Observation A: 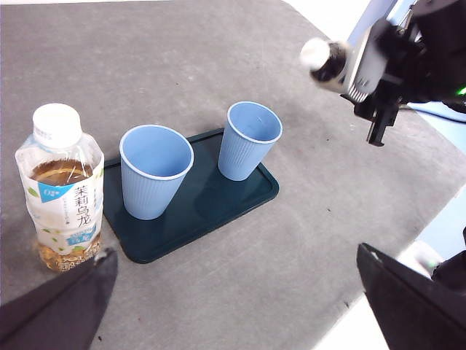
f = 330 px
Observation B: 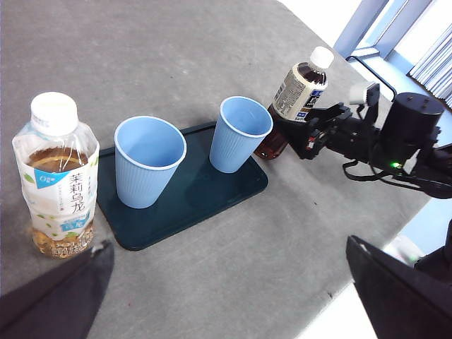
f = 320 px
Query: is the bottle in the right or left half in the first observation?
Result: left
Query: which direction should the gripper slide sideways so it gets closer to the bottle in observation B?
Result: left
